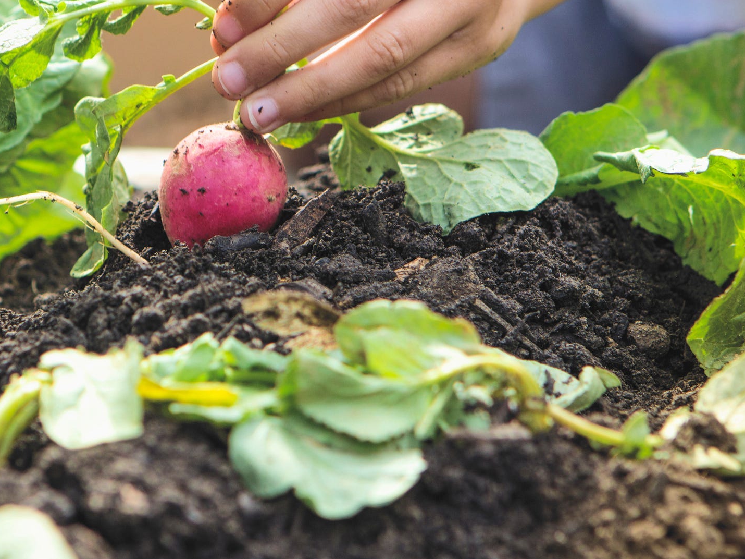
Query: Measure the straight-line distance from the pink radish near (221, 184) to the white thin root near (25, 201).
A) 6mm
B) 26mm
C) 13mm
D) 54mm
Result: D)
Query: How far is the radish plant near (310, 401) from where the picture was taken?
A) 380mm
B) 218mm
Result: B)
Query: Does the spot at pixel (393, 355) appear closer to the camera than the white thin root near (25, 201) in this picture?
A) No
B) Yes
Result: B)
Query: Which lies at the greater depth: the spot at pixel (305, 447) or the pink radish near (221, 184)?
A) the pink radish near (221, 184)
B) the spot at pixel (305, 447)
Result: A)
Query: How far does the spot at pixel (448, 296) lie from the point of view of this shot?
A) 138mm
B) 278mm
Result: B)
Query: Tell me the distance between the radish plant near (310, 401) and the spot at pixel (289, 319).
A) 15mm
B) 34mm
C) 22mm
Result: B)
